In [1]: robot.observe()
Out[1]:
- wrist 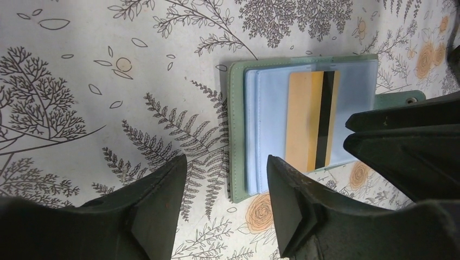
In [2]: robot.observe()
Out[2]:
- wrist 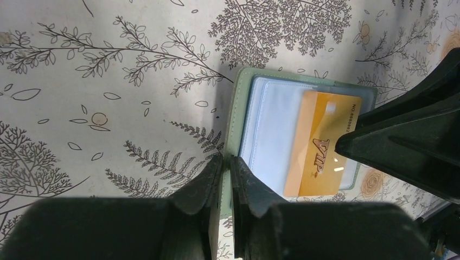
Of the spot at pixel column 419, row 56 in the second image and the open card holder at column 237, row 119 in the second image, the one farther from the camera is the spot at pixel column 419, row 56 in the second image.
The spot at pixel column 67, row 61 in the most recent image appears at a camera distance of 112 mm.
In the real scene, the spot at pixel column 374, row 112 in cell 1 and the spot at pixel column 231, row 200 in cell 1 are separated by 134 mm, point to point.
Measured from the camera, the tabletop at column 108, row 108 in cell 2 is 126 mm away.
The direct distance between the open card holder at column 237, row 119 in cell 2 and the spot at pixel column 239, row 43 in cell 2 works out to 49 mm.
